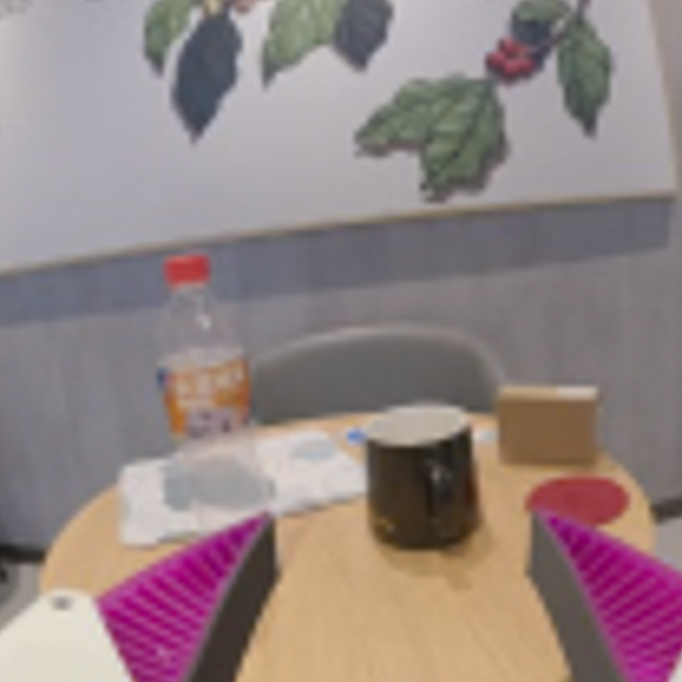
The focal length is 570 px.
Does the point at (481, 363) or the point at (298, 495) sit farther from the camera?
point at (481, 363)
Could you estimate how far the point at (488, 101) is from the camera? [meters]
1.3
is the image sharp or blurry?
It's blurry and looks low-res, with little fine detail visible.
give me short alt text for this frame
Gripper view of a round wooden table with a mug, a bottle and a small box on it.
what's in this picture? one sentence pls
A gripper with magenta ribbed fingers faces a round wooden table holding a dark mug, a clear bottle with a red cap, a small brown box and a red disc, with a gray chair and a botanical picture behind it.
What depth does the camera see the small brown box located at (547, 422) at? [meters]
0.5
